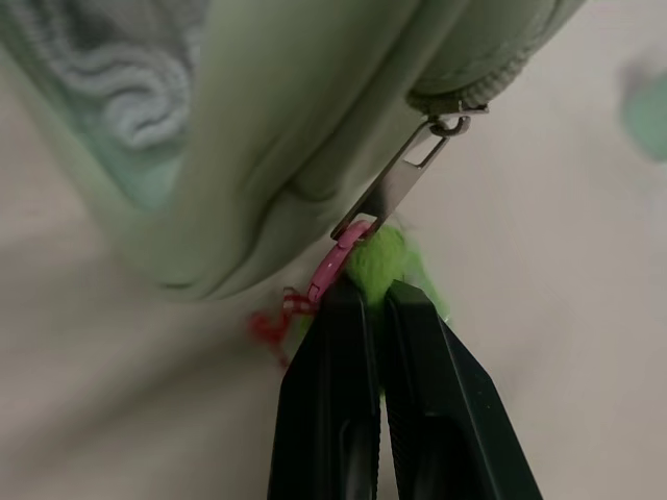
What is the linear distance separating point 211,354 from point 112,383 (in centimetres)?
2.5

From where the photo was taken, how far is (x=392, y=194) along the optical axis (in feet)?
0.291

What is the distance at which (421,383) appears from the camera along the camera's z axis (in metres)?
0.063

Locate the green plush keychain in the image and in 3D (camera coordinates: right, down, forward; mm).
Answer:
(401,260), at (16, 2, 88)

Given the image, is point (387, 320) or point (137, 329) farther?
point (137, 329)

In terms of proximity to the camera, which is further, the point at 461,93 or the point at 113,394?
the point at 113,394

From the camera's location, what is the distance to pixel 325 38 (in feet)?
0.221

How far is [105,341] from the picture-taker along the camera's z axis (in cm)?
10.6

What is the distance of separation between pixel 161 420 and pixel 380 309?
6.6 centimetres

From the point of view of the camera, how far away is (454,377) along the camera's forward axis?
0.065 meters

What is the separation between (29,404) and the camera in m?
0.096

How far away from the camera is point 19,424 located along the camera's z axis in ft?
0.307

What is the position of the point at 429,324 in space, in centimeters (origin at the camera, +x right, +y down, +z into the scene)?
(1.8, 1.3, 7.2)

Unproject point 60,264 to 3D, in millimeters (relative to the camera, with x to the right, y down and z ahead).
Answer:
(-71, 4, 108)

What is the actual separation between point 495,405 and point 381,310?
0.086 feet

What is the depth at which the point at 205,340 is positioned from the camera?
112 millimetres
